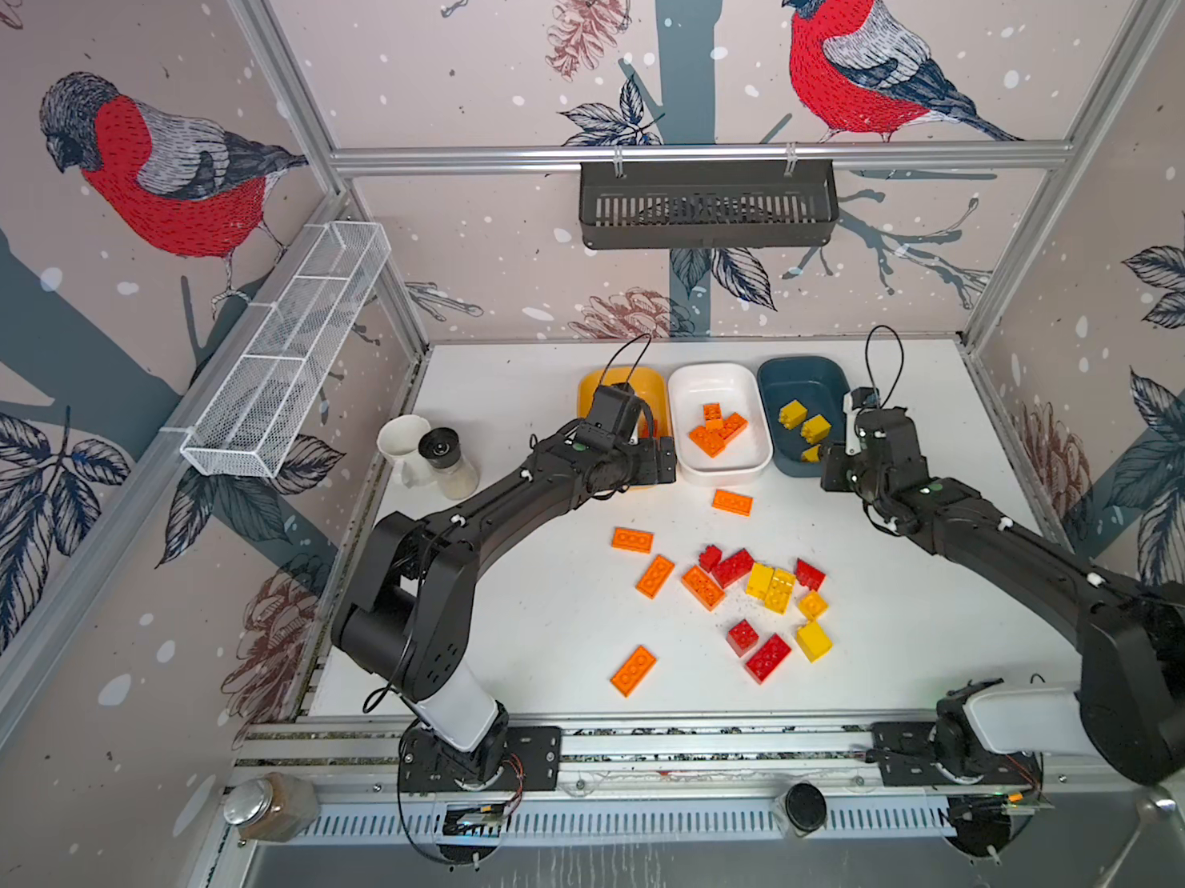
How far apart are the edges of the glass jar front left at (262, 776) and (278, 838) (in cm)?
7.8
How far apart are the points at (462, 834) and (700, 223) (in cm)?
98.0
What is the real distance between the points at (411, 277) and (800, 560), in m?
0.900
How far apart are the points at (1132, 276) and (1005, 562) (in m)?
0.550
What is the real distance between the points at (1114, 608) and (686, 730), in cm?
54.2
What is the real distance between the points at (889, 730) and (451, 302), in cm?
106.3
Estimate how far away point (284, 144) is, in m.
0.868
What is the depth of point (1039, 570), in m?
0.506
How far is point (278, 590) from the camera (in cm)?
84.2
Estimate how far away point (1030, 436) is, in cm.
108.1
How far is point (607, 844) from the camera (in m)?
0.690
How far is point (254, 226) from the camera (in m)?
0.813
